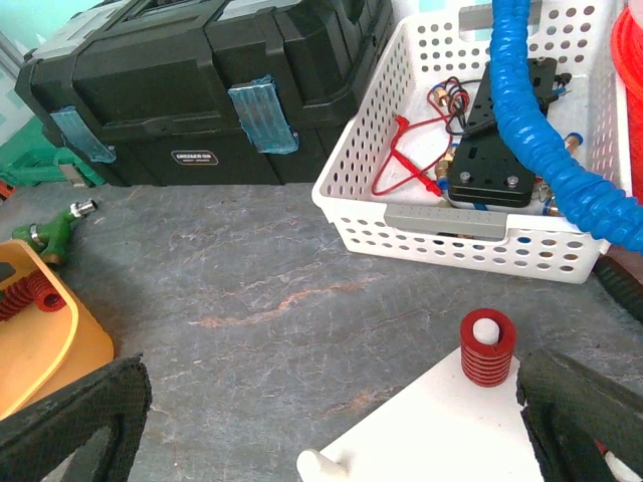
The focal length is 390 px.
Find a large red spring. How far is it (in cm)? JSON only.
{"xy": [485, 362], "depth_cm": 21.9}
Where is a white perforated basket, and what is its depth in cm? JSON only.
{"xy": [429, 49], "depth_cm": 45.2}
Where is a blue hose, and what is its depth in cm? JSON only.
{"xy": [590, 201], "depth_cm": 20.5}
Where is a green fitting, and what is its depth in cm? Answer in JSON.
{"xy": [47, 240], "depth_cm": 49.1}
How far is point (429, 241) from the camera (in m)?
0.30
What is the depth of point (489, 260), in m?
0.29
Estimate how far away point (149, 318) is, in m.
0.39
